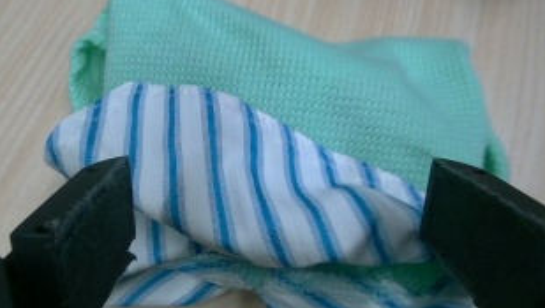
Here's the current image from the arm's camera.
Query: pixel (152, 132) further than 5.8 centimeters from cam
Result: Yes.
Query: Which one is farther, camera-wise: pixel (22, 7) or pixel (387, 76)?
Result: Pixel (22, 7).
Query: In this photo, does pixel (418, 43) lie less than 9 centimeters from the point the shot was taken from?
Result: No.
Query: Depth to pixel (265, 117), please.
Result: 13.2 centimeters.
Query: What's the camera depth reading for pixel (376, 300)?
Result: 12.0 centimeters.
Query: Where along the depth axis is pixel (34, 94), counting from the camera?
Result: 17.3 centimeters.
